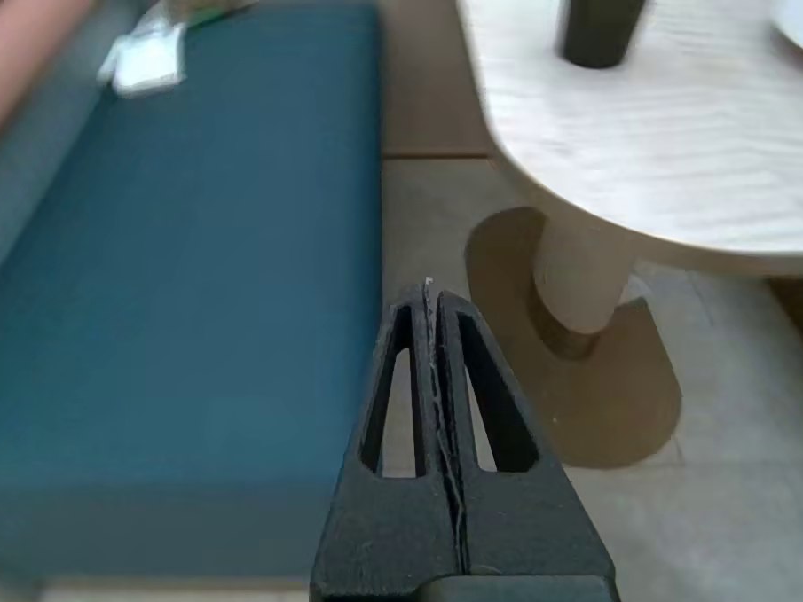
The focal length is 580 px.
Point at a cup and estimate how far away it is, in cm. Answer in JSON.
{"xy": [597, 33], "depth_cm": 46.9}
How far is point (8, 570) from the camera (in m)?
0.76
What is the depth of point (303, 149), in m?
0.89
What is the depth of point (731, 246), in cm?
34.9
